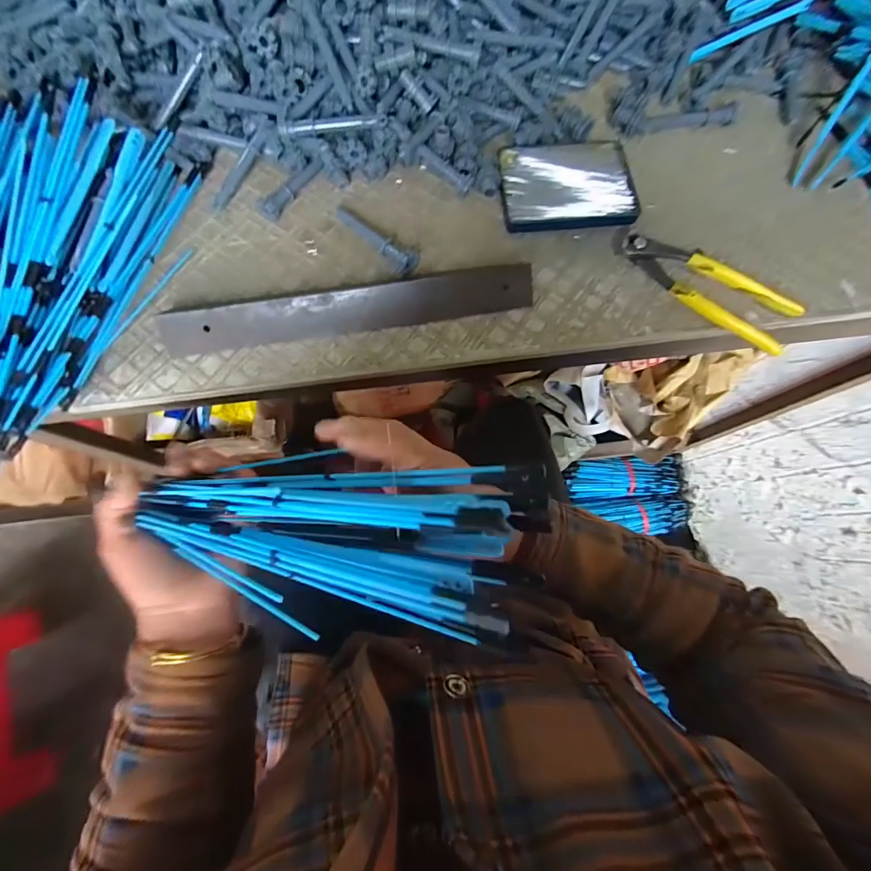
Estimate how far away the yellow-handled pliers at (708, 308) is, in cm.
36.5
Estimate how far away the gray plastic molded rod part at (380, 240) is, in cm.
37.1
